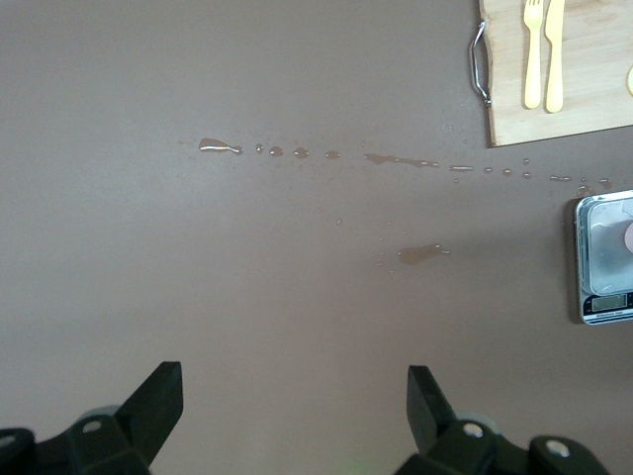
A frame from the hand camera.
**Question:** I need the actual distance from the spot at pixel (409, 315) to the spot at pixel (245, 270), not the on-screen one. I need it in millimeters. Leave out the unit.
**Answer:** 271

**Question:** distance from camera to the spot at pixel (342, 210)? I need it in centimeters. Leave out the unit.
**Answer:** 58.7

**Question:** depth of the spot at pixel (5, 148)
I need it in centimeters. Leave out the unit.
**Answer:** 56.5

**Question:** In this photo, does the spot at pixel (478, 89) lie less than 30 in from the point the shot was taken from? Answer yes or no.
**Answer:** yes

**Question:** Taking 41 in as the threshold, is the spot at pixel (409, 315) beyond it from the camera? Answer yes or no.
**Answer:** no

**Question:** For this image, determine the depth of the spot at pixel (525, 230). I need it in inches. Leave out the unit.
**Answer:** 23.4

